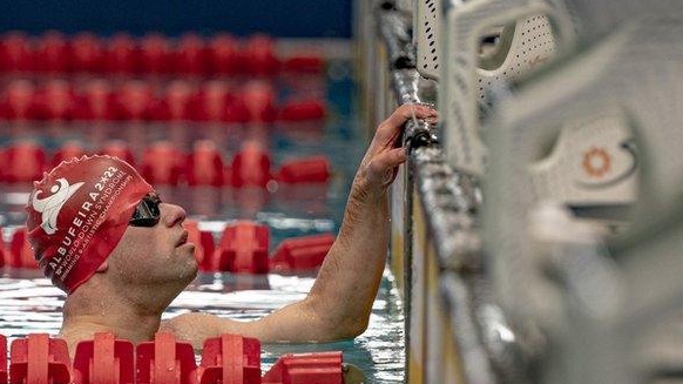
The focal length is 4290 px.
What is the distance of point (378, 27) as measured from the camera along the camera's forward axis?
18.5 meters

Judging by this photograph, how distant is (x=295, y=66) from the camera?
92.8 ft

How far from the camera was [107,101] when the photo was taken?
2379 cm

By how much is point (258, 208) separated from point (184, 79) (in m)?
9.72

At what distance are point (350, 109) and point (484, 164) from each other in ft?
54.2

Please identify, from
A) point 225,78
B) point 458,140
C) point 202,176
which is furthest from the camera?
point 225,78

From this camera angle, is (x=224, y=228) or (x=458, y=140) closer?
(x=458, y=140)

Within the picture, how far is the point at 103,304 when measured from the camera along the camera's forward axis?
35.9 feet

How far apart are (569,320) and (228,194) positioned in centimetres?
1351

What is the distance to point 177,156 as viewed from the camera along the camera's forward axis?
63.1 ft

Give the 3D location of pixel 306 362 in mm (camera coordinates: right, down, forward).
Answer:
(-87, 426, 10734)

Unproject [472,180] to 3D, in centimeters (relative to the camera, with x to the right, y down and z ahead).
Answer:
(30, -3, 977)

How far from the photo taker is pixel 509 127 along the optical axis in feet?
20.8

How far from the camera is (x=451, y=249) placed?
26.0 feet

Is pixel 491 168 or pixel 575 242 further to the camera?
pixel 491 168

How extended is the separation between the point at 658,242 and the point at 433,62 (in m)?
6.12

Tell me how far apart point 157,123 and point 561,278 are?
18241mm

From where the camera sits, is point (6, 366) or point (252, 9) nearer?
point (6, 366)

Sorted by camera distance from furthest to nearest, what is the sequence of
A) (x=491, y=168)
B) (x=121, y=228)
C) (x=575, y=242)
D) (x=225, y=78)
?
1. (x=225, y=78)
2. (x=121, y=228)
3. (x=491, y=168)
4. (x=575, y=242)

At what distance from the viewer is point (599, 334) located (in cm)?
483

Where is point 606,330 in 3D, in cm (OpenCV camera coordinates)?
(30, 16, 482)

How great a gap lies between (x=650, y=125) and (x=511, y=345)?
431 millimetres

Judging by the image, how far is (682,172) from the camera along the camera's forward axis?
735 cm
